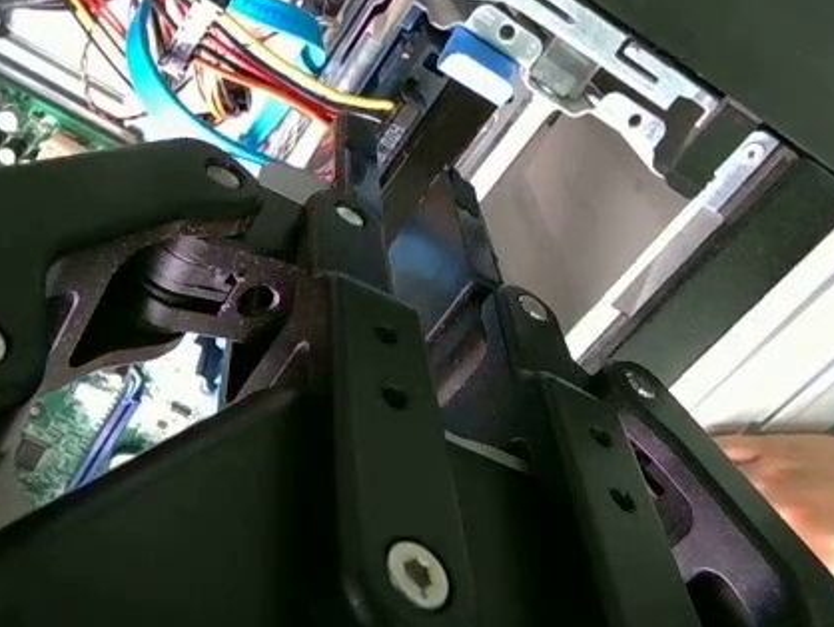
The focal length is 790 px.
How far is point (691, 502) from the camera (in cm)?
10.8
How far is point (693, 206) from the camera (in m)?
0.177
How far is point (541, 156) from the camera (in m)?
0.318
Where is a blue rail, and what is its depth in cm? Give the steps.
Pixel: (479, 54)
Edge pixels: (445, 44), (518, 89)
Apparent size = √((518 - 445)² + (89 - 44)²) = 86 px
Real size ≈ 1.9 cm
Distance = focal length · real size / apparent size = 790 · 1.9 / 86 = 17.5 cm
